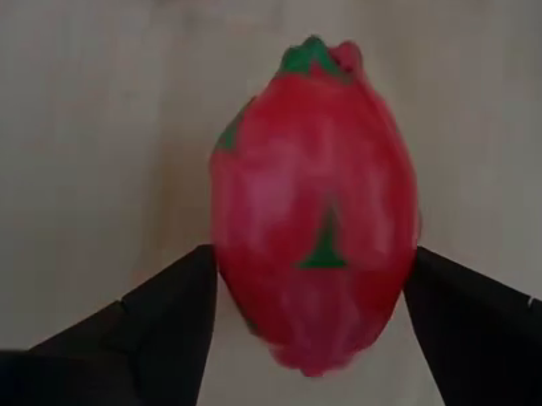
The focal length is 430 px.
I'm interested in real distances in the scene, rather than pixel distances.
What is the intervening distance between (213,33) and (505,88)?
101 millimetres

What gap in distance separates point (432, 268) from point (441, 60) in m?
0.082

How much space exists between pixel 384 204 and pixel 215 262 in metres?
0.040

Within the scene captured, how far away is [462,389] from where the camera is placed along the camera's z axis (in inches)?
3.14

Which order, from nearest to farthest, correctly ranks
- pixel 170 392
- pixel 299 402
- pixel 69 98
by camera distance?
pixel 170 392
pixel 69 98
pixel 299 402

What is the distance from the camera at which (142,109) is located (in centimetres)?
12.1

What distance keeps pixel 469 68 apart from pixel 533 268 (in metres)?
0.075

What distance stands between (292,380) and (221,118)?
0.084 m

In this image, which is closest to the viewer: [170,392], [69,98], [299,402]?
[170,392]

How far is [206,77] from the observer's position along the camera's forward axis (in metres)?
0.124

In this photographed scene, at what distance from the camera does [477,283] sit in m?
0.082

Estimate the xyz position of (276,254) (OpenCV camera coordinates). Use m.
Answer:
(0.001, 0.010, 0.085)

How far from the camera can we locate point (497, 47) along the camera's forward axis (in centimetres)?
14.5

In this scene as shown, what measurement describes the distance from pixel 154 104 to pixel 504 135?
0.117 metres

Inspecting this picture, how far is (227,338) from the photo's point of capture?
0.131m

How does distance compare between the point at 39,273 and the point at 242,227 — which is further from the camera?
the point at 39,273

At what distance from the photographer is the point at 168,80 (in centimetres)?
12.1

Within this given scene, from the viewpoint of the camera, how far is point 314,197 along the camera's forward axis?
82 millimetres

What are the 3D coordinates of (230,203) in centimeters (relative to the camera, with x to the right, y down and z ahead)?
(-0.8, 0.0, 8.9)

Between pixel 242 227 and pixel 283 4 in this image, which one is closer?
pixel 242 227

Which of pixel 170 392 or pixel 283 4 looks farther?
pixel 283 4

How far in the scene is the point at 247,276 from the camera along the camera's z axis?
0.292ft

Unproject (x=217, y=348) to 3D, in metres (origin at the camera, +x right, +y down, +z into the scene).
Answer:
(-0.016, 0.044, 0.130)
